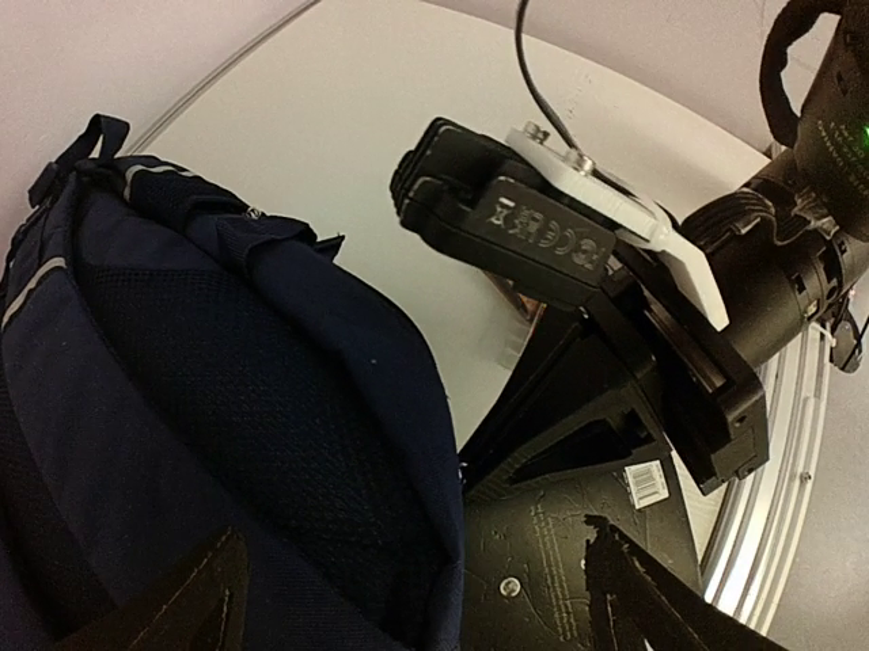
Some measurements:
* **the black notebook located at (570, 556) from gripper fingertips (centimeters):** 25.7
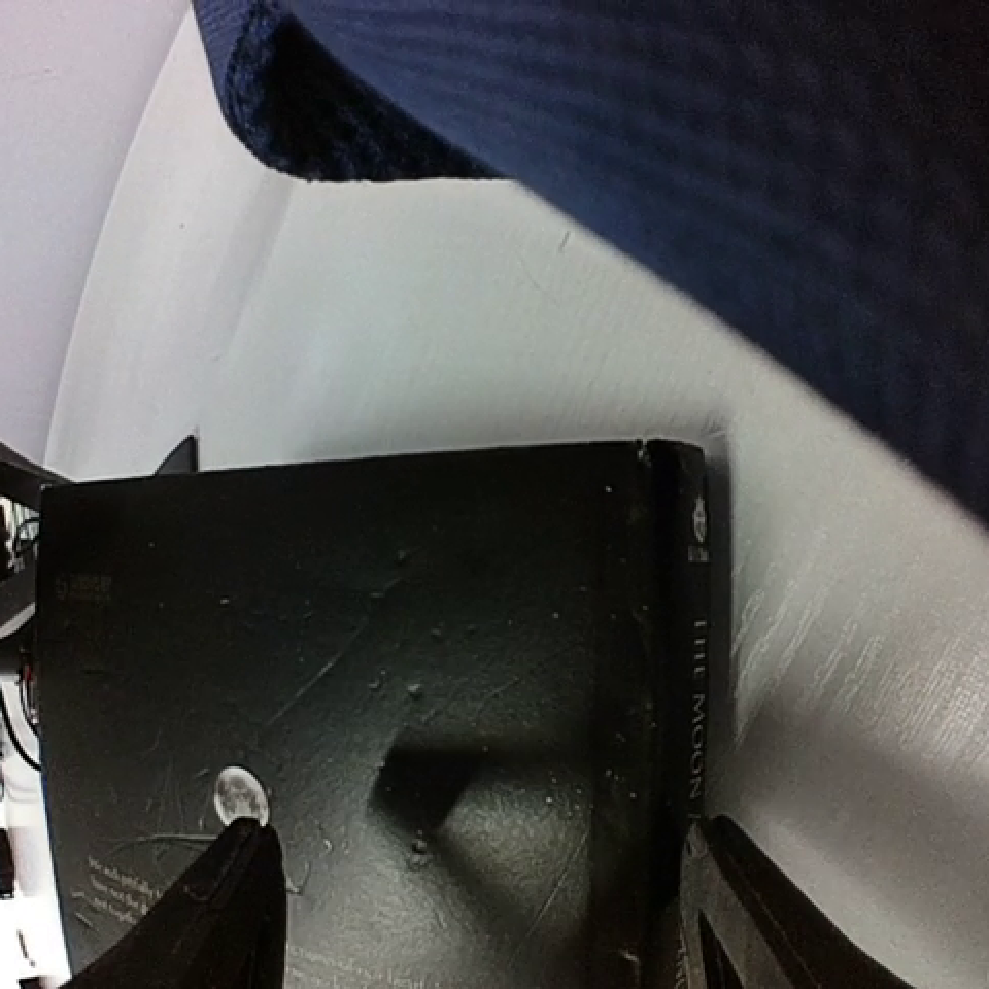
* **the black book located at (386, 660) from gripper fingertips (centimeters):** 3.6
